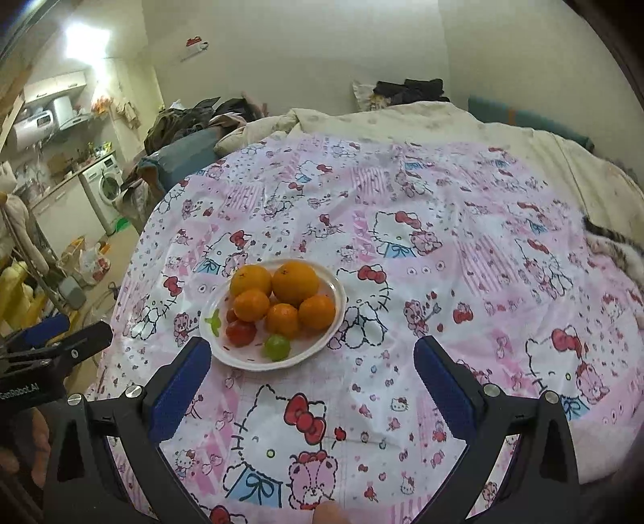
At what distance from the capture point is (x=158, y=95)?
2385mm

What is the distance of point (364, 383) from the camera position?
0.742 feet

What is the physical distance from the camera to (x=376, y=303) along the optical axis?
0.302 m

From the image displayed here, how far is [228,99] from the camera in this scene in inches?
50.12

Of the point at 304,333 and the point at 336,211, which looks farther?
the point at 336,211

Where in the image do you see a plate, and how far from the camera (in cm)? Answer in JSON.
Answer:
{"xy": [213, 322], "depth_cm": 31.8}

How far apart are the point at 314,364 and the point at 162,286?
289mm

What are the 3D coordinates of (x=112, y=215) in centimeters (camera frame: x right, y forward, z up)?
(-219.9, 203.5, 57.9)

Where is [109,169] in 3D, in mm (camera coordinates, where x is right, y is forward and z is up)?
(-2215, 1869, 1075)

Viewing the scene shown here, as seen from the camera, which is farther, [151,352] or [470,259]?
[470,259]

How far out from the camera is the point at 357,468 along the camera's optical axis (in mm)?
159

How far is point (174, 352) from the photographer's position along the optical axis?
295mm

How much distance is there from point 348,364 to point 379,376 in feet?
0.116

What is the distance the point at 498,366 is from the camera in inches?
8.03

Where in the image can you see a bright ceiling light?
(86,38)

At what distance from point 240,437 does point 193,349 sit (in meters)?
0.176

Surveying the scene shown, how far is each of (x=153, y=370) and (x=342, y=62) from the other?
5.839 feet

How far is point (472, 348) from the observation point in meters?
0.234

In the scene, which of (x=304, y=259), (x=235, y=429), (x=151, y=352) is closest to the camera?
(x=235, y=429)
